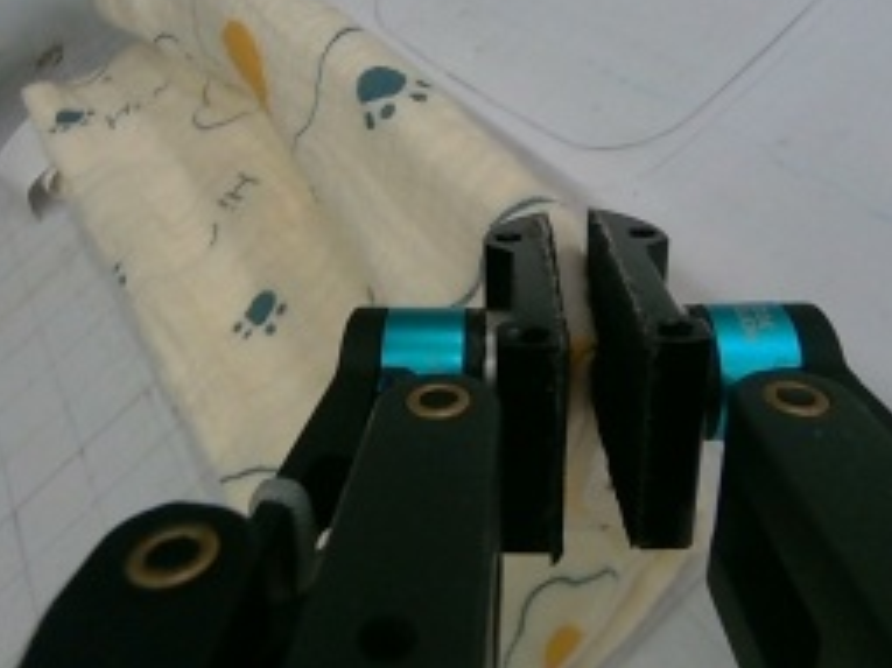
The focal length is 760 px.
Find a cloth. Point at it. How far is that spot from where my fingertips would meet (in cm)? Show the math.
Where the fingertips would meet: at (548, 295), depth ~ 11.2 cm
Cloth: at (285, 187), depth ~ 22.8 cm
Forward = object depth - fingertip depth = 22.8 - 11.2 = 11.6 cm
Right of the fingertips ~ -7.0 cm
Down from the fingertips ~ -2.6 cm
Distance = sqrt(forward**2 + right**2 + down**2) = sqrt(11.6**2 + (-7.0)**2 + (-2.6)**2) = 13.8 cm
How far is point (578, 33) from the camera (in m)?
0.219
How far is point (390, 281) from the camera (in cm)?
17.1
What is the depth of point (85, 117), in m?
0.285
